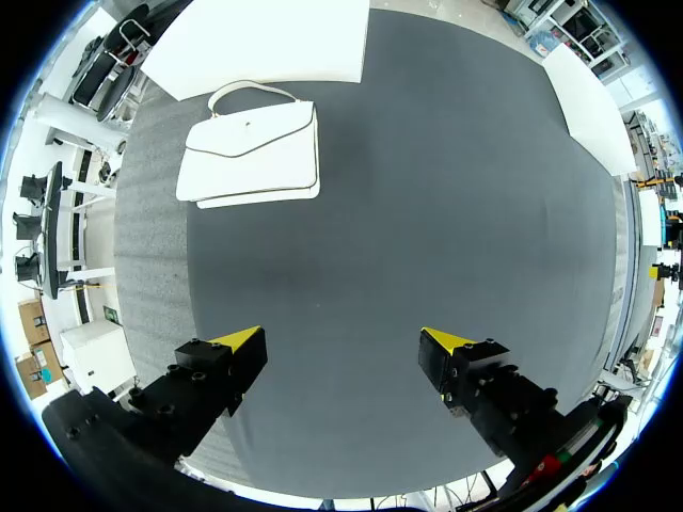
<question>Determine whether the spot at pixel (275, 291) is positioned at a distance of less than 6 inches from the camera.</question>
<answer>No</answer>
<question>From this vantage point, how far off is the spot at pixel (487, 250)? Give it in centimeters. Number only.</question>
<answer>31.4</answer>
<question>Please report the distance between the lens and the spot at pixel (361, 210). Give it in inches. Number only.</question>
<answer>12.4</answer>
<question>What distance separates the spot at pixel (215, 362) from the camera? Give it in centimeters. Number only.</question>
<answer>6.3</answer>
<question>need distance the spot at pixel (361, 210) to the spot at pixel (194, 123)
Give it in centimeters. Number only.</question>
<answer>35.9</answer>
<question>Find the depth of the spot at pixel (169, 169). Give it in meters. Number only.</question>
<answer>0.312</answer>
